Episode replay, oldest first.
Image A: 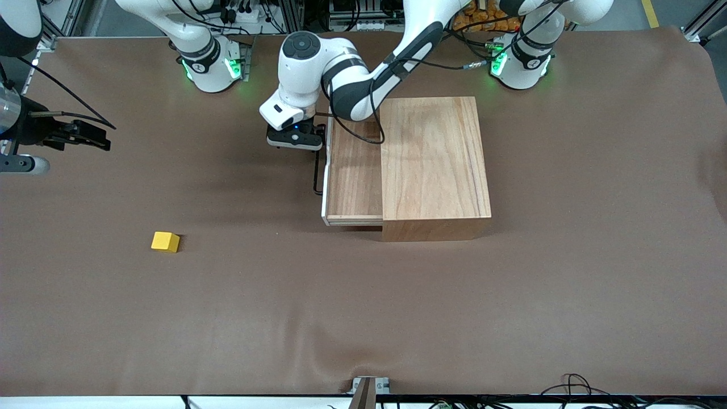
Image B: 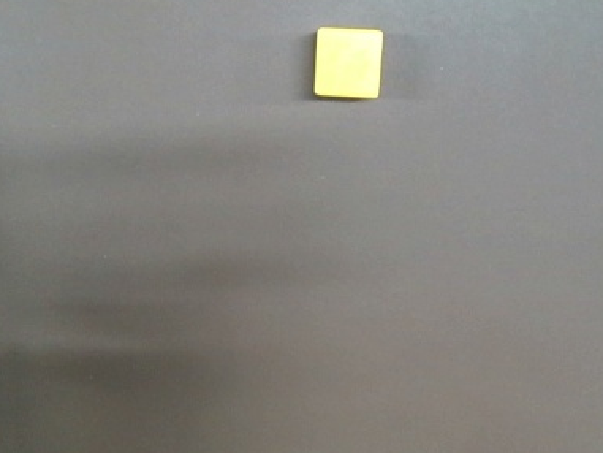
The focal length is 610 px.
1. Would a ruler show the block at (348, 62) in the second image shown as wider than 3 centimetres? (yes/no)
Yes.
